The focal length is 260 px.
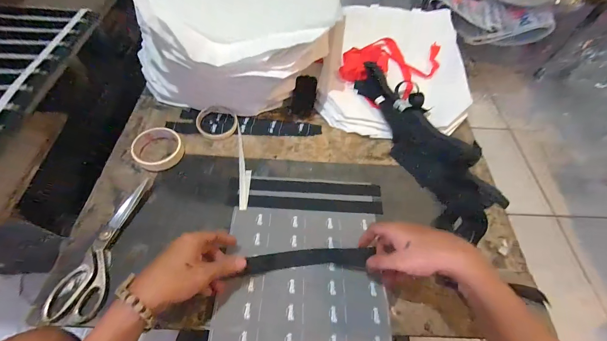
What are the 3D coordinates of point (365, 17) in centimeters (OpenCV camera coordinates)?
(19.4, -48.0, 82.2)

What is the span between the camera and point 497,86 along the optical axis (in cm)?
139.9

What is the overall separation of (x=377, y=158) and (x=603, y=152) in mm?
1133

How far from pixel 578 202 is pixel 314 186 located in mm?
1263

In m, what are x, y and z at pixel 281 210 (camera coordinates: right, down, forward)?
(-0.041, 0.074, 0.480)

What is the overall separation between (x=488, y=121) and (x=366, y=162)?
0.983 metres

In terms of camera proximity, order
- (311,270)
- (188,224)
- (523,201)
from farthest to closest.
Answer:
(523,201), (188,224), (311,270)

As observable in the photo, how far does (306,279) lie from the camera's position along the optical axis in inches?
16.17

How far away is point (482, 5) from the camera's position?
0.964 meters

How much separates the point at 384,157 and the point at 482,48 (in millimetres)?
1284

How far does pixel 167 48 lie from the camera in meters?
0.481

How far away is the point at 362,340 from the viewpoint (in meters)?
0.373

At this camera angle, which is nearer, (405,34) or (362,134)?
(362,134)

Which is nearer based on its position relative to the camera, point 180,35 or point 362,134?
point 180,35

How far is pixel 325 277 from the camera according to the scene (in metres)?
0.413

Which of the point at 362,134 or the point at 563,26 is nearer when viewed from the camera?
the point at 362,134

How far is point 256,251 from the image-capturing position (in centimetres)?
43.0

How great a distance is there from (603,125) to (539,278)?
26.48 inches

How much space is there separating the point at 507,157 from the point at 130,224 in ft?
4.469

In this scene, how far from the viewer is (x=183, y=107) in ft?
1.960

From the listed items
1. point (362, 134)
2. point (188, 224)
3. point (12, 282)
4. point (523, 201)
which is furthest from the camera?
point (523, 201)

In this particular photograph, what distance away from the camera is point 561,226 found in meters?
0.878

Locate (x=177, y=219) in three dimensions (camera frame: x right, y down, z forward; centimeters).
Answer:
(-22.5, 8.7, 46.8)
